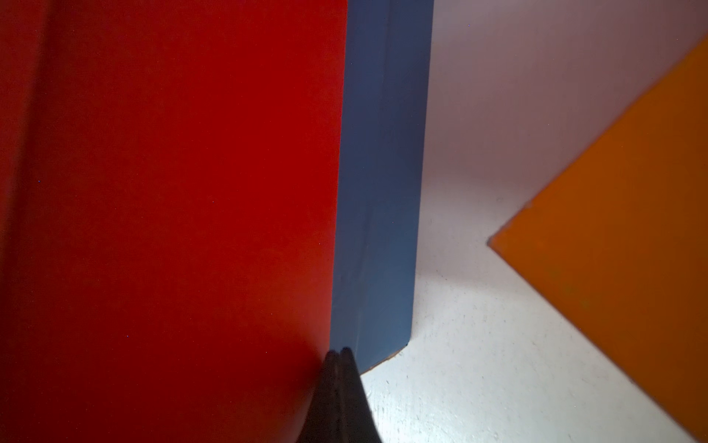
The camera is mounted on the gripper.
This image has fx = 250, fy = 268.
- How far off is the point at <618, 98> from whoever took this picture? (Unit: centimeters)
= 14.4
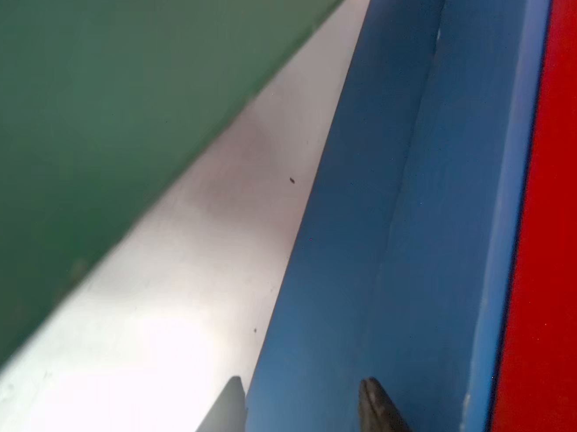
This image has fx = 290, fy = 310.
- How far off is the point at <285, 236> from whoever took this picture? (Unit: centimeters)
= 18.6
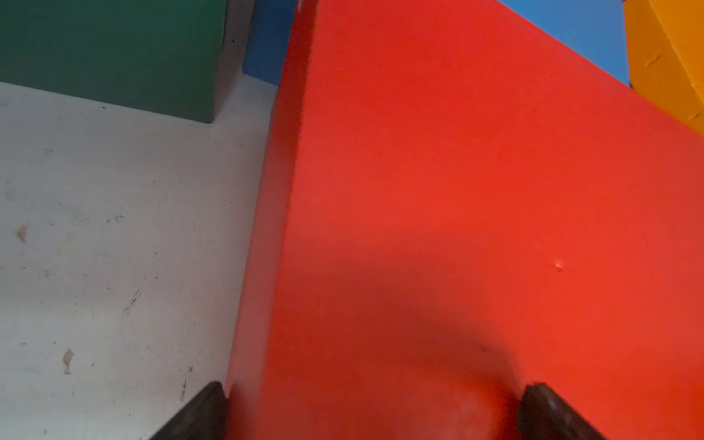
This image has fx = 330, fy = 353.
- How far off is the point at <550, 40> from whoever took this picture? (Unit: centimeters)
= 14.4
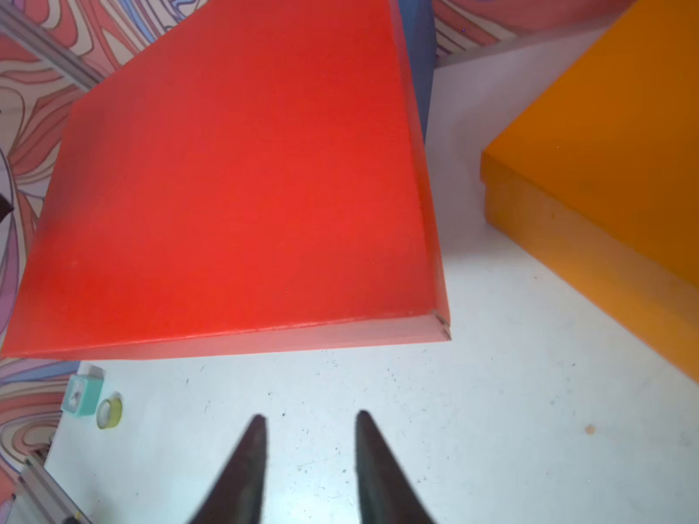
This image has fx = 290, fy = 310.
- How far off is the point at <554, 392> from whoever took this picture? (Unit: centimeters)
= 27.8
